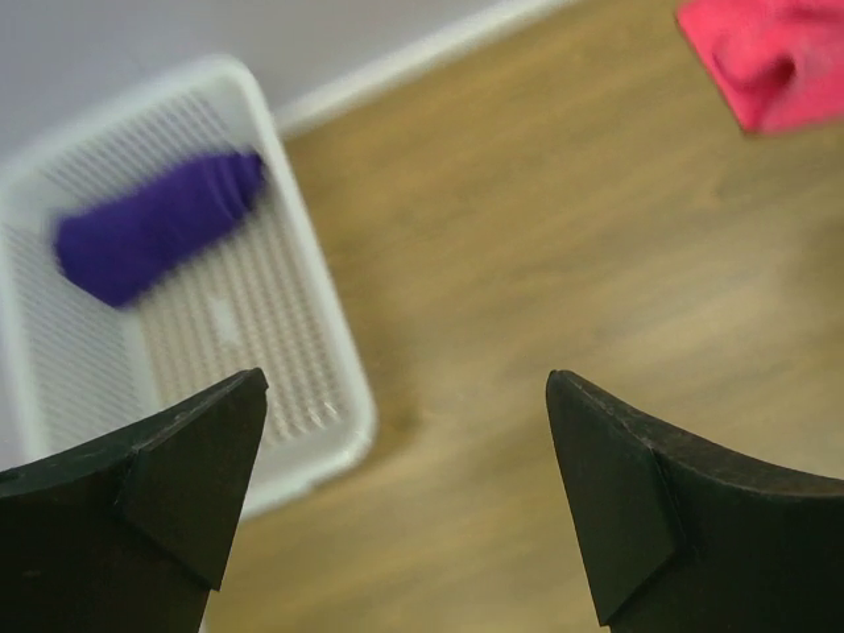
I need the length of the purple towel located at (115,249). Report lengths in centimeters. 19.4 centimeters
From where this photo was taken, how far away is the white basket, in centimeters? 46.5 centimeters
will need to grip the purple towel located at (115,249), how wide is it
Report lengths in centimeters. 7.5 centimeters
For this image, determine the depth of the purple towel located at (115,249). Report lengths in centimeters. 46.2 centimeters
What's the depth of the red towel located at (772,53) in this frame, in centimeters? 43.6 centimeters
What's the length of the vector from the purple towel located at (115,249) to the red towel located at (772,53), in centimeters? 59.9 centimeters
